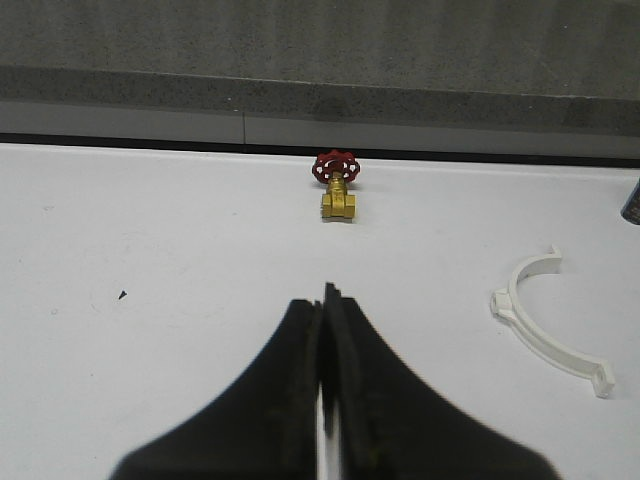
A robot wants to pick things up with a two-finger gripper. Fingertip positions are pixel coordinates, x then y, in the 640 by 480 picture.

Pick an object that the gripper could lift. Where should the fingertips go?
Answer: [[468, 310], [543, 316]]

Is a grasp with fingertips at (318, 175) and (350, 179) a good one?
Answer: No

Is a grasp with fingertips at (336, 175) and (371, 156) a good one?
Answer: No

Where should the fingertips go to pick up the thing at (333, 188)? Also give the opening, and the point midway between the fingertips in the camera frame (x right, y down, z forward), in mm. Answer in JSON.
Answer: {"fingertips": [[316, 188], [357, 192]], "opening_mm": 44, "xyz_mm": [17, -29, 522]}

